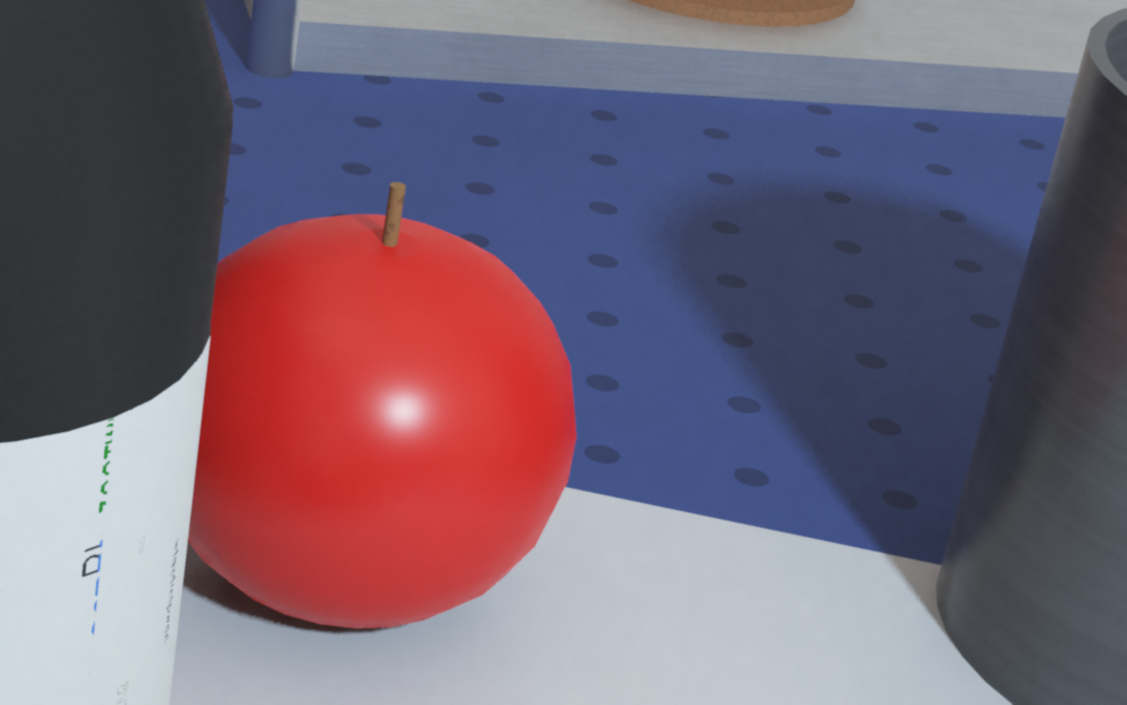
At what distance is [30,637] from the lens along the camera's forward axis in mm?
237

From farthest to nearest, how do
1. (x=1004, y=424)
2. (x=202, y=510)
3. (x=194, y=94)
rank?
(x=1004, y=424) > (x=202, y=510) > (x=194, y=94)

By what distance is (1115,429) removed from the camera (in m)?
0.396

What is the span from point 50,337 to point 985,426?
243 millimetres

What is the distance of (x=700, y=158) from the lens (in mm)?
622

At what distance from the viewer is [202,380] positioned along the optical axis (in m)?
0.249

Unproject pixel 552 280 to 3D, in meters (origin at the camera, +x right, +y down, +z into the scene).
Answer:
(-0.002, -0.016, 0.544)

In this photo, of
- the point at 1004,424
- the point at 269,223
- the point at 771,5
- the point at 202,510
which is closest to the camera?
the point at 202,510

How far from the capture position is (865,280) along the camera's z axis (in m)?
0.572

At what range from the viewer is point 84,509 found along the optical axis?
0.768 ft

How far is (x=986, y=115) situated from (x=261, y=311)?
1.148 ft

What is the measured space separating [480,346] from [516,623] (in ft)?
0.199

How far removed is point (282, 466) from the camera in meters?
0.375

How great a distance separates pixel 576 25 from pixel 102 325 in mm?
440

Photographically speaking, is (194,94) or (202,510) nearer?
(194,94)

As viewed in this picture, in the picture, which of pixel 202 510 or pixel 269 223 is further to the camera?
pixel 269 223

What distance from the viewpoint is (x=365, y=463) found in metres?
0.374

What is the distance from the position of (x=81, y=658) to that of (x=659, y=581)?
208 mm

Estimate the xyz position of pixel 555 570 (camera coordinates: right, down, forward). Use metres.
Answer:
(-0.001, 0.039, 0.438)

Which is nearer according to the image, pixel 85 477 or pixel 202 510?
pixel 85 477

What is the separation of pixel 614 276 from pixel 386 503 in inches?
7.26

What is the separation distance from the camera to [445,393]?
37.7cm

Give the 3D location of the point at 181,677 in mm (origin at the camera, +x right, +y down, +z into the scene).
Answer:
(-61, 52, 391)
